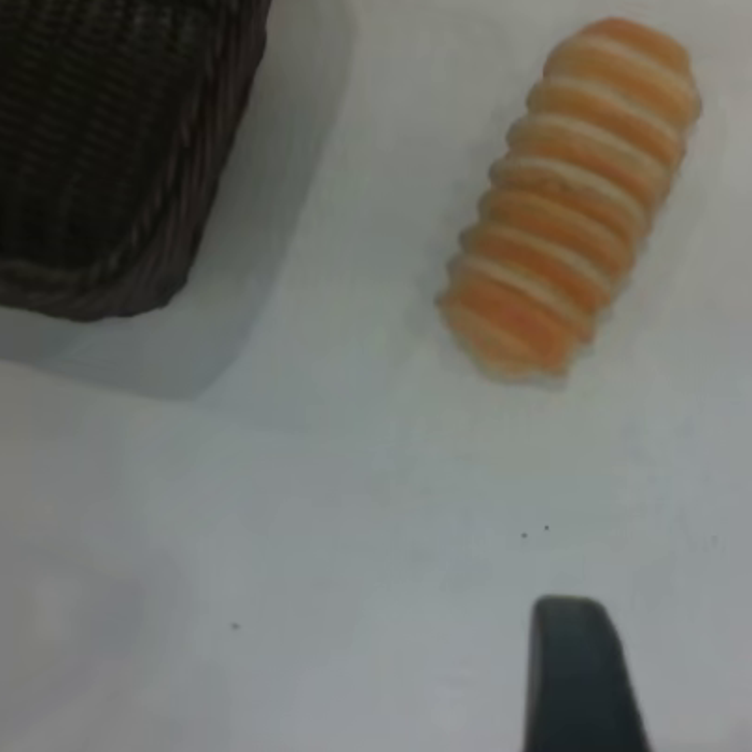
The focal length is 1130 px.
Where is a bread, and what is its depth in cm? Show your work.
Location: (575, 193)
Endpoints: (495, 163), (646, 236)
Size in pixels = sqrt((646 - 495)^2 + (236 - 163)^2) = 168 px
True size: about 6.3 cm
Distance = focal length * true size / size in pixels = 1130 * 6.3 / 168 = 42.4 cm
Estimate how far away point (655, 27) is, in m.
0.482
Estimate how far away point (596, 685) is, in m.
0.103
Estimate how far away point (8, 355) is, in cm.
46.7
